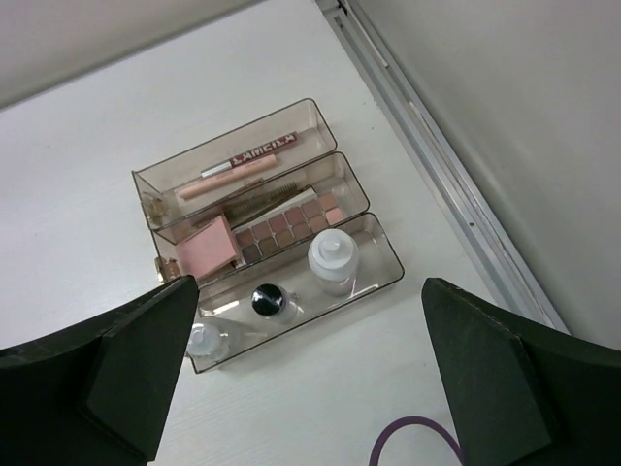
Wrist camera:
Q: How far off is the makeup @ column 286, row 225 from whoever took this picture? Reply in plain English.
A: Around 0.439 m.
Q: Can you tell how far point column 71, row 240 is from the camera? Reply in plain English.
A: Looks like 0.484 m.
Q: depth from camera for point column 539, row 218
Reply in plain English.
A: It's 0.426 m away.
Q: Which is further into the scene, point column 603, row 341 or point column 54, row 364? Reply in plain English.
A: I'd go with point column 603, row 341.
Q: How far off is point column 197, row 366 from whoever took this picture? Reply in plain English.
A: About 0.397 m.
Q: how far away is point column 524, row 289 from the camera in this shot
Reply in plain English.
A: About 0.440 m.
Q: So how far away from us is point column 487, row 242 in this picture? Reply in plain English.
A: I'd estimate 0.459 m.
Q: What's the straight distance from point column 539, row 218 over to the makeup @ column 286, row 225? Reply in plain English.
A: Around 0.284 m, point to point.
